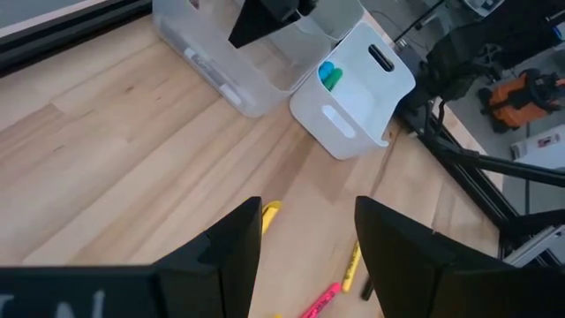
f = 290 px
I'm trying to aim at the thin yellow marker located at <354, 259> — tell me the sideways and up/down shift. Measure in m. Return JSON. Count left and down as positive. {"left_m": -0.081, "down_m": 0.194}
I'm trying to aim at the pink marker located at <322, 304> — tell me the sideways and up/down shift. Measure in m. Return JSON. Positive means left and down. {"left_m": -0.033, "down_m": 0.214}
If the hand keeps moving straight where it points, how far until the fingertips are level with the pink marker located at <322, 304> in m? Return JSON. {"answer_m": 0.159}
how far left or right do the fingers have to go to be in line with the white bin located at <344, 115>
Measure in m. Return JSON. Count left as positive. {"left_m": -0.064}
